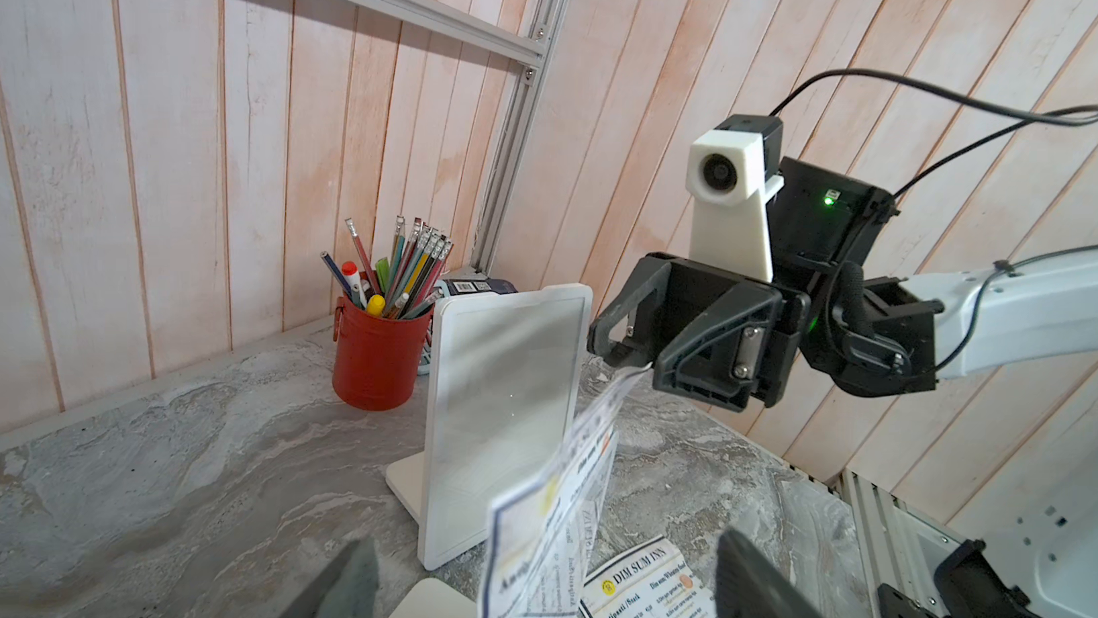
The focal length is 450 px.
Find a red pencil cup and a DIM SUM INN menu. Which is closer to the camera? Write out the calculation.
Red pencil cup: pixel (379, 346), depth ~ 46.0 cm
DIM SUM INN menu: pixel (647, 607), depth ~ 40.9 cm
Compare the depths: 40.9 < 46.0
Closer to the camera: DIM SUM INN menu
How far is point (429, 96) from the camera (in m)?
0.636
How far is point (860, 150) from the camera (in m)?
0.622
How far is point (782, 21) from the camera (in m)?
0.625
